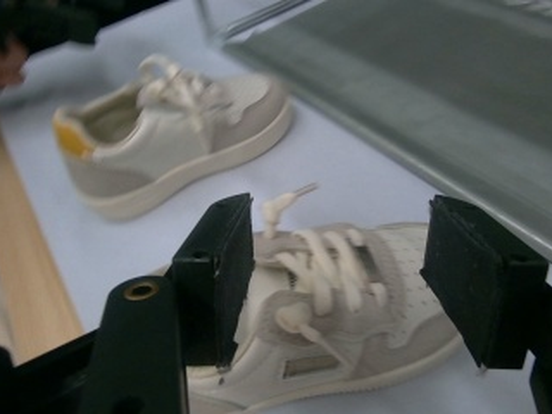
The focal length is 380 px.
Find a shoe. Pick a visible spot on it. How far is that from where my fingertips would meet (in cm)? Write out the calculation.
Where the fingertips would meet: pixel (332, 228), depth ~ 11.2 cm
Shoe: pixel (183, 125), depth ~ 22.8 cm
Ahead = object depth - fingertip depth = 22.8 - 11.2 = 11.6 cm
Right of the fingertips ~ -8.1 cm
Down from the fingertips ~ -5.6 cm
Total distance = sqrt(ahead**2 + right**2 + down**2) = sqrt(11.6**2 + (-8.1)**2 + (-5.6)**2) = 15.2 cm
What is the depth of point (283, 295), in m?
0.137
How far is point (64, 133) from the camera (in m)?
0.208
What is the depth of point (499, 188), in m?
0.235
